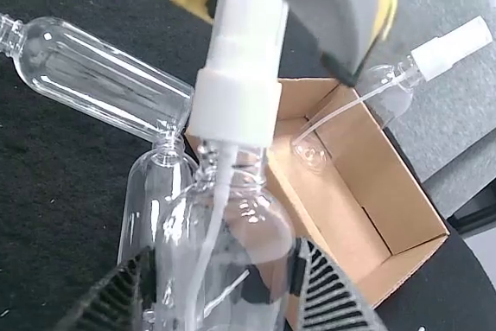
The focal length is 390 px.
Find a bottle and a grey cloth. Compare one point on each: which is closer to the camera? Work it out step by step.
Bottle: pixel (67, 65), depth ≈ 21.0 cm
Grey cloth: pixel (454, 112), depth ≈ 43.5 cm
Comparison: 21.0 < 43.5
Answer: bottle
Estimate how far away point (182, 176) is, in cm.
21.7
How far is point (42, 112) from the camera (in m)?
0.23
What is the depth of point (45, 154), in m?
0.21
